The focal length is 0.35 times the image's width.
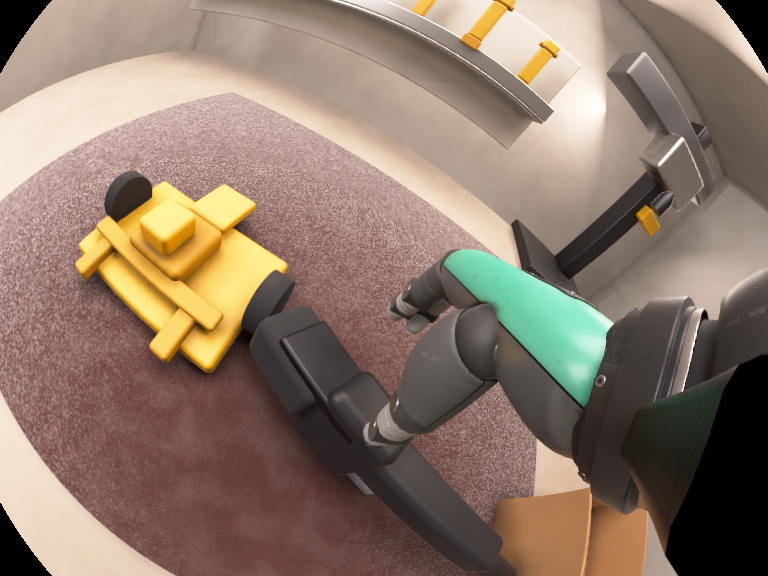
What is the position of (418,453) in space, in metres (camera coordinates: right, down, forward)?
(0.036, 0.171, 0.235)

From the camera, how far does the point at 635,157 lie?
1.18 meters

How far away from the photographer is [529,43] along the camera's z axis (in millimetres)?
608

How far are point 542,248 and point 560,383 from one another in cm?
135.0

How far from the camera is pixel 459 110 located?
2.971 ft

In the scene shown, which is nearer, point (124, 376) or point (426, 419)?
point (426, 419)

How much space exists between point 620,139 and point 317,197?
2.16 meters

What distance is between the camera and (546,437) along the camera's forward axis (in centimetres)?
6.1

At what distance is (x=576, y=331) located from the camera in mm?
62

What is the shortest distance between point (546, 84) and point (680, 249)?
4.652ft

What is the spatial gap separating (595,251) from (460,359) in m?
1.37

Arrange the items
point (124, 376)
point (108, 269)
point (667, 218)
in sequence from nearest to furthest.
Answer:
point (124, 376) → point (108, 269) → point (667, 218)

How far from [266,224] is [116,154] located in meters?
0.43

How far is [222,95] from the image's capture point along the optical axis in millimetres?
635

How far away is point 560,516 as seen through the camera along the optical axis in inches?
8.51

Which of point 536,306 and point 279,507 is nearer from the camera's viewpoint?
point 536,306

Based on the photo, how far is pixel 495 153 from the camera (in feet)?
5.32

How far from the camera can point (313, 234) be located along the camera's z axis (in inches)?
18.91

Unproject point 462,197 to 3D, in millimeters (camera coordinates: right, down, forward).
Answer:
(336, -388, 1057)

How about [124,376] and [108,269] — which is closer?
[124,376]

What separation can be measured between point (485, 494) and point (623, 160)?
2.28 metres

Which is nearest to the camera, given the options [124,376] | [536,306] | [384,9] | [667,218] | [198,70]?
[536,306]

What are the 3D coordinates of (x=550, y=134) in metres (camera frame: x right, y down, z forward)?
(1.168, -1.077, 1.383)
